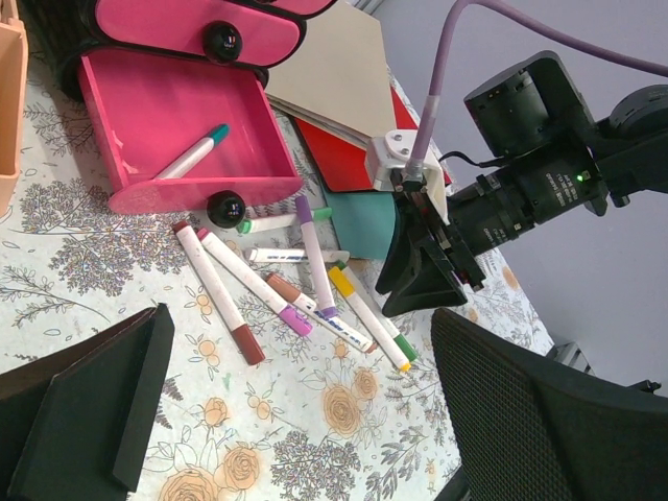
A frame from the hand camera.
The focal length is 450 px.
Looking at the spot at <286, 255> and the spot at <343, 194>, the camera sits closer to the spot at <286, 255>.
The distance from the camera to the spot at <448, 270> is 382 mm.
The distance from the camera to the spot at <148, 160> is 343 mm.
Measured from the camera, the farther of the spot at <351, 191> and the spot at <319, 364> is the spot at <351, 191>.
